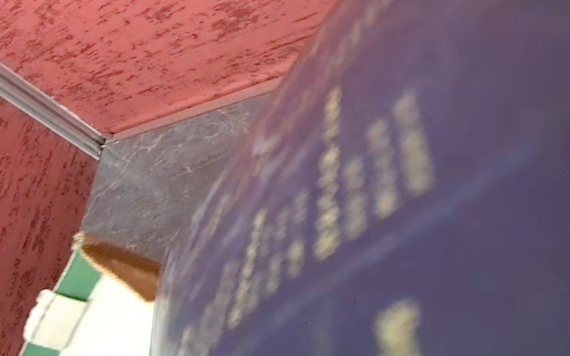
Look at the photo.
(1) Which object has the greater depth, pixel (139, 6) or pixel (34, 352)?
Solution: Of pixel (139, 6) and pixel (34, 352), the more remote from the camera is pixel (139, 6).
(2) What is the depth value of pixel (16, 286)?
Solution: The camera sees pixel (16, 286) at a depth of 744 mm.
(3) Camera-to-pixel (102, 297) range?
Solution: Seen from the camera, pixel (102, 297) lies at a depth of 336 mm.
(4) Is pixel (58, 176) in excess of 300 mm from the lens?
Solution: yes
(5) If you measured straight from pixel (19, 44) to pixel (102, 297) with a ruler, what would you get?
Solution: In the real scene, pixel (19, 44) and pixel (102, 297) are separated by 536 mm, point to point.
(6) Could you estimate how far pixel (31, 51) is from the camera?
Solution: The depth of pixel (31, 51) is 704 mm.
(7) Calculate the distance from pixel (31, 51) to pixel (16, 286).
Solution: The distance from pixel (31, 51) to pixel (16, 286) is 372 mm.
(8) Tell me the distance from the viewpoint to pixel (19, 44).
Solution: The photo places pixel (19, 44) at a depth of 686 mm.
